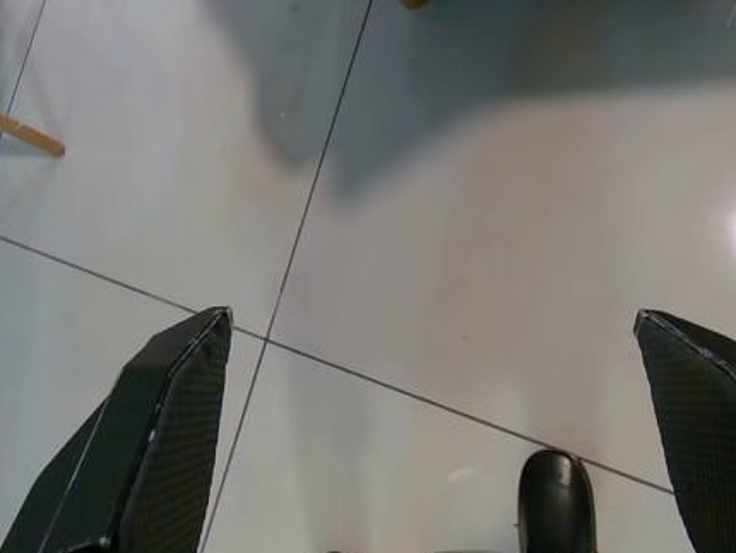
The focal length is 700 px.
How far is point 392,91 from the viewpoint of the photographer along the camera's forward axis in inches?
33.44

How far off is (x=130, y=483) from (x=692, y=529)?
0.074 metres

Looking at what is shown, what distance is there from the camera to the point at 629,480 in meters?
0.665

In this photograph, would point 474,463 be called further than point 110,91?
No

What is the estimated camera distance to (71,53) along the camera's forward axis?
1.074 m

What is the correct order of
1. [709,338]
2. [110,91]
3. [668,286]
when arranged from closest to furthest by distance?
[709,338], [668,286], [110,91]

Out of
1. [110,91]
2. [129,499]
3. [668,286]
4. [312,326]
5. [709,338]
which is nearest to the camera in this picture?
[129,499]

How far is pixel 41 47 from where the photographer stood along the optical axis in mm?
1105

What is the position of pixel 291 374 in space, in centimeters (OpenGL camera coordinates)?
(-9.4, -11.6, -84.3)

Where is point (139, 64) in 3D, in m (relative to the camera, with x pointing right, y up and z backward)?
(-0.341, 0.317, -1.009)

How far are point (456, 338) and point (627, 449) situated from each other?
20.5 cm

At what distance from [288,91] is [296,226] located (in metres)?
0.185

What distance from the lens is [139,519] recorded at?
7.5 cm

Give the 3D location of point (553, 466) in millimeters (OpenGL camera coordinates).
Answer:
(179, -183, -674)

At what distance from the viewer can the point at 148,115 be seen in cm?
99.0

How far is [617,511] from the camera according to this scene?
0.664 m

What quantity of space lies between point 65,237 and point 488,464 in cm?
69.8

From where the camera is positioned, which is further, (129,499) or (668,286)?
(668,286)

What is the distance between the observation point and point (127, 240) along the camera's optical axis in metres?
0.978

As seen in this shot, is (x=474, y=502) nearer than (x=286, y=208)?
Yes

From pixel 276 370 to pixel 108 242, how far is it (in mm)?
337

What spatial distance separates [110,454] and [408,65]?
32.46 inches

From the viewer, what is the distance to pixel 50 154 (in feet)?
3.485
